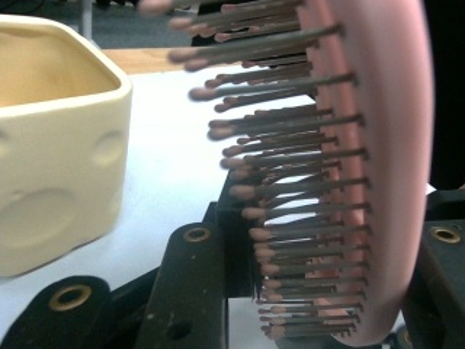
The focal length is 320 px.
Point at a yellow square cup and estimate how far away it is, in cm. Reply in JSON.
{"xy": [50, 90], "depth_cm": 19.2}
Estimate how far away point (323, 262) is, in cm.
7.2
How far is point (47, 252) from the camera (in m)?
0.175
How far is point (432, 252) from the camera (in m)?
0.067
